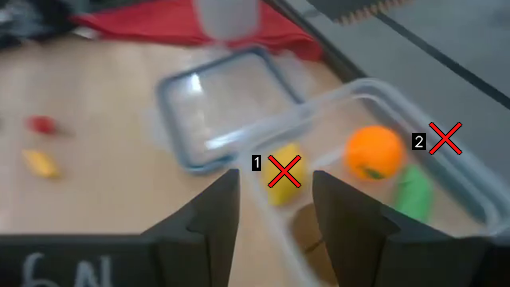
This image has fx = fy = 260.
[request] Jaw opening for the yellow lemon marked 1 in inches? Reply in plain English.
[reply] Roughly 1.9 in.
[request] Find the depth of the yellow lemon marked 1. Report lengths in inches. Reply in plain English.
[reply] 9.6 in.
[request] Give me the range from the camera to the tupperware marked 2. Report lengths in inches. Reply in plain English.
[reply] I'd say 8.6 in.
